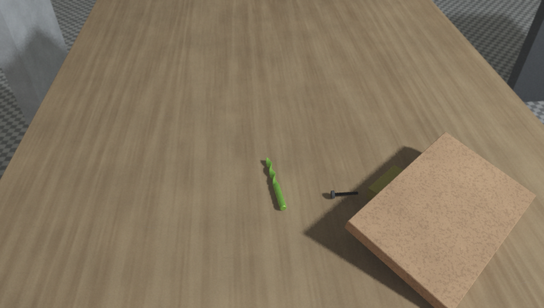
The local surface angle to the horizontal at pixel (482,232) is 12 degrees.
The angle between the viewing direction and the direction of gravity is 48 degrees.
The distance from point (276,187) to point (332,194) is 0.049 meters.
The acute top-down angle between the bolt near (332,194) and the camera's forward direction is 85 degrees.
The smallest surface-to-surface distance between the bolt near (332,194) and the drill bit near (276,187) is 0.041 meters.
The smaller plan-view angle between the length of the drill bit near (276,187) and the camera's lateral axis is 78 degrees.
